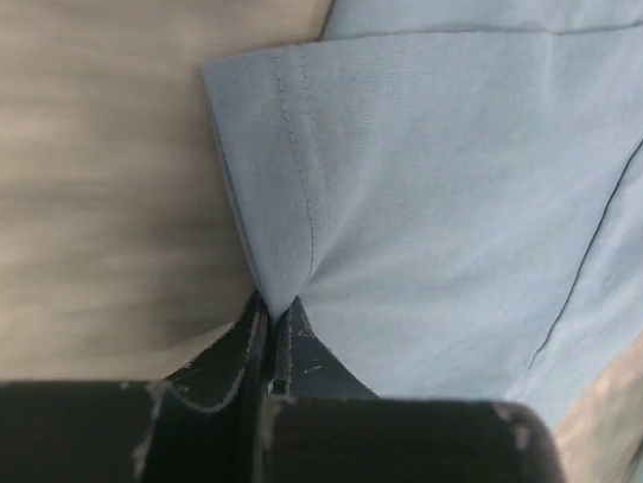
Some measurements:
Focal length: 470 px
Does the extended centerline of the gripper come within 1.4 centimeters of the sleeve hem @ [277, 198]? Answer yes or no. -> No
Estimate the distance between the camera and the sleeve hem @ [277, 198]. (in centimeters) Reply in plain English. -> Somewhere near 13.3 centimeters.
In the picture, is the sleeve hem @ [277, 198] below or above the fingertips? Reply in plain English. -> The sleeve hem @ [277, 198] appears above the fingertips in the picture.
